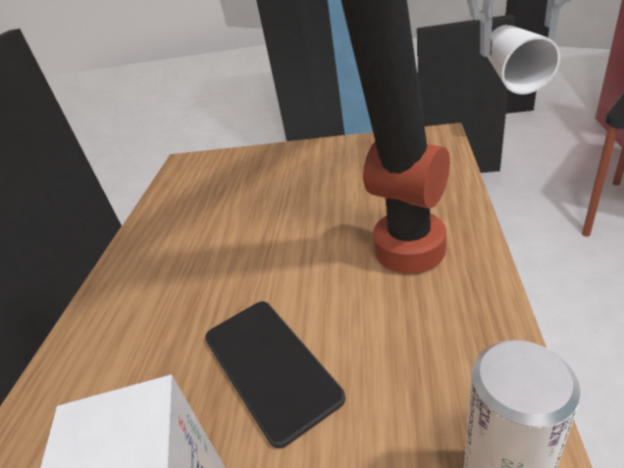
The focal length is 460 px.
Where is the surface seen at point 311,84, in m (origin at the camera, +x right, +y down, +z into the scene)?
(-0.002, -0.744, 2.303)

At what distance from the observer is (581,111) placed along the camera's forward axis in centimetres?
240.9

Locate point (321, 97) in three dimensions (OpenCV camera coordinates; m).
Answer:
(0.048, -0.691, 2.339)

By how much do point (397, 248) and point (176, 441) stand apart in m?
0.301

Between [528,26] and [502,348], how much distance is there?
2.441 meters

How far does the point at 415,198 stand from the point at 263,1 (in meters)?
1.953

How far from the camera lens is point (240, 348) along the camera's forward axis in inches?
17.81

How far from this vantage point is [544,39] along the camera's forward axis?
24.52 inches

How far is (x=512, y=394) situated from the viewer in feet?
0.778

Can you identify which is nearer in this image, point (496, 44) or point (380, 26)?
point (380, 26)

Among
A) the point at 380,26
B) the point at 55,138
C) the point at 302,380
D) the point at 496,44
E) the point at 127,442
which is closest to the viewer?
the point at 127,442

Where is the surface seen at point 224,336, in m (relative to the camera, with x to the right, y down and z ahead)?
(-0.089, 0.104, 0.469)

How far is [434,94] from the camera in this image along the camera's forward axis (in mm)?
1899

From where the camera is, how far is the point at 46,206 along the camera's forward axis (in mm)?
775

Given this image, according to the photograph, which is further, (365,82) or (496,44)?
(496,44)

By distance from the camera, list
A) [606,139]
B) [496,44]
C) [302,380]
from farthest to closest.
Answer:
[606,139] → [496,44] → [302,380]

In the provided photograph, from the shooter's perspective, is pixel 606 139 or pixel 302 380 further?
pixel 606 139

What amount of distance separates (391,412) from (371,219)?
10.70 inches

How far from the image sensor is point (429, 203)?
45.3 centimetres

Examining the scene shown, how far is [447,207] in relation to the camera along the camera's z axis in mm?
591

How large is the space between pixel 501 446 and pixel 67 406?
253 mm

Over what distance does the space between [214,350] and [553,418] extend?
316mm

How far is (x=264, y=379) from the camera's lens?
42.0 cm
